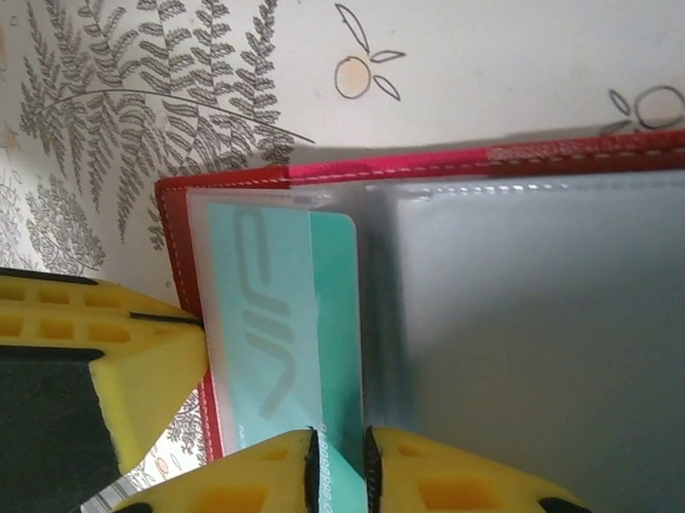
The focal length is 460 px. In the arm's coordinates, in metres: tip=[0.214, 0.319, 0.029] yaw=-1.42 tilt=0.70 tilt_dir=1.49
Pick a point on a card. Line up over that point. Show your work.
Card: at (282, 335)
Going straight down, the gripper lands at: (359, 435)
Error right in the picture ≈ -0.024 m
Error up in the picture ≈ 0.016 m
Picture right, in the arm's axes = (cos(yaw), sin(yaw)) = (cos(-1.42), sin(-1.42)) = (0.150, -0.989)
Picture up, in the arm's axes = (-sin(yaw), cos(yaw)) = (0.989, 0.150)
Move = error right × picture right + error up × picture up = -0.024 × (0.150, -0.989) + 0.016 × (0.989, 0.150) = (0.012, 0.026) m
New position = tip + move = (0.214, 0.319) + (0.012, 0.026) = (0.226, 0.345) m
Distance to move = √(0.012² + 0.026²) = 0.029 m
Lined up to begin with (within 0.02 m)? 0.029 ≥ 0.02, so no
